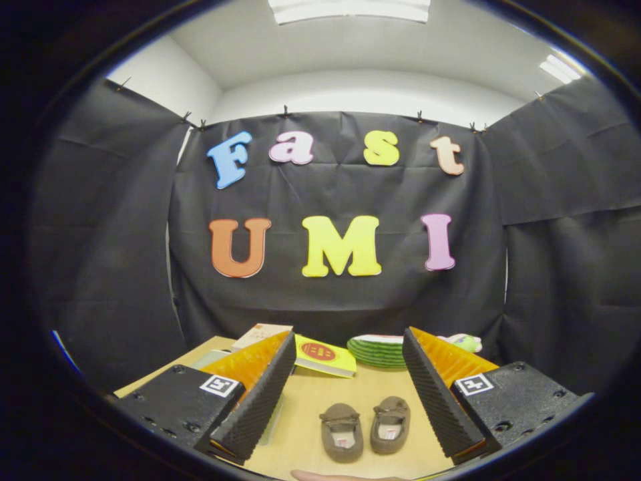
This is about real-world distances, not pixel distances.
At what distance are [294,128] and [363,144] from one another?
420 mm

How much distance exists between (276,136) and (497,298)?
63.29 inches

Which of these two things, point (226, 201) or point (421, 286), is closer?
point (421, 286)

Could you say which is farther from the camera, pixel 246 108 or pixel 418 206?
pixel 246 108

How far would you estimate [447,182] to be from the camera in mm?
992

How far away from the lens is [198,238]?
40.41 inches

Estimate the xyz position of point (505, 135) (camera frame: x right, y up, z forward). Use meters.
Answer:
(1.031, 0.730, 0.776)

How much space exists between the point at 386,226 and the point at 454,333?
0.737 metres

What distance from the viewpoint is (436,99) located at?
110.6cm

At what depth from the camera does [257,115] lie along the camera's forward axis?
3.950ft

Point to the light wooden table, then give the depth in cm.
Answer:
(342,395), 48.6 cm

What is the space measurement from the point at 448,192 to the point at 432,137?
41.6 cm

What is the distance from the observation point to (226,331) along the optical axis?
0.942 metres

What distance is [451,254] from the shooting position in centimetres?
94.1

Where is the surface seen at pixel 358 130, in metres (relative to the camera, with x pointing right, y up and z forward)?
(0.190, 0.716, 1.082)

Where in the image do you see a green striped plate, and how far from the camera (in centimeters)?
(379, 353), 61.7 centimeters

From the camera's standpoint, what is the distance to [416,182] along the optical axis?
3.306 feet

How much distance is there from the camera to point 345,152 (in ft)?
3.495
